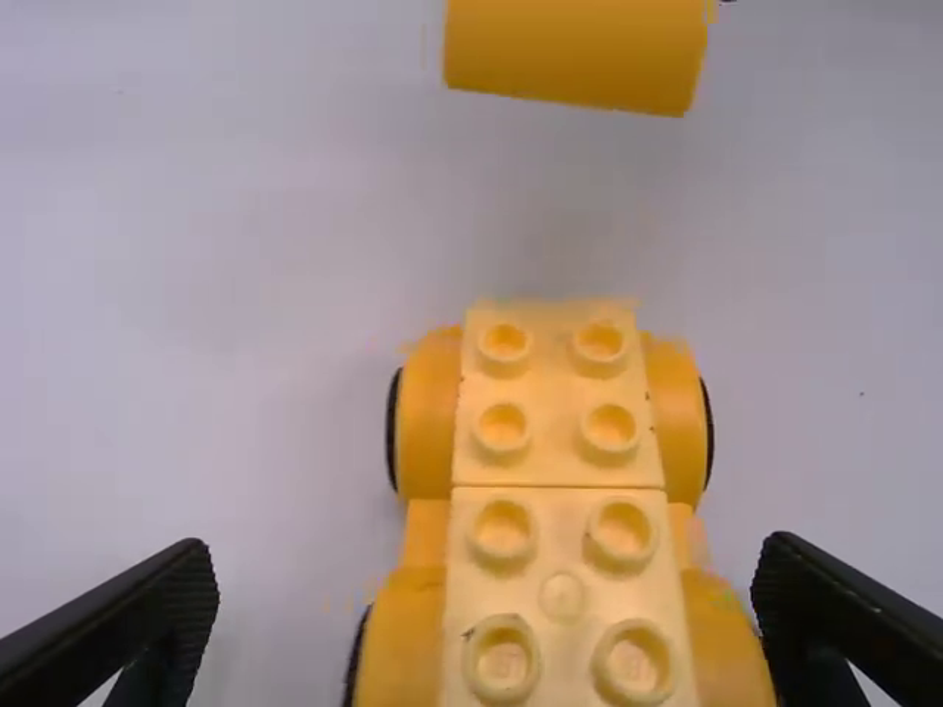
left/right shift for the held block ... Right 1.0 centimeters.
